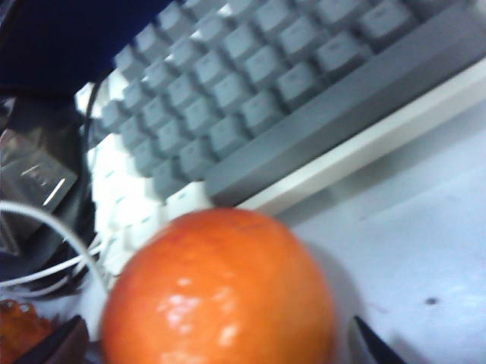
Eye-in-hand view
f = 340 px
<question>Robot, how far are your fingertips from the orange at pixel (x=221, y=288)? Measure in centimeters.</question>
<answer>1.7</answer>
